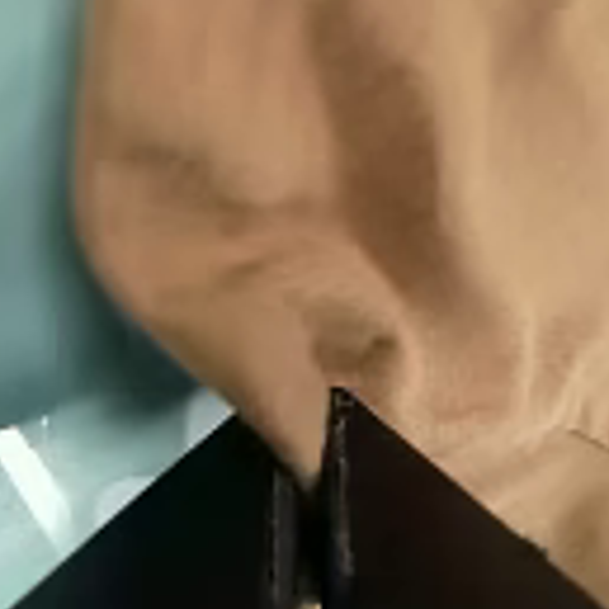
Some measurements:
A string stretched from the spot at pixel (427,186) to the spot at pixel (143,44) would measure 2 in.
A string stretched from the spot at pixel (63,507) to the spot at pixel (252,195) would measure 2 in.
Seen from the camera, the spot at pixel (427,186) lies at a depth of 7 in.
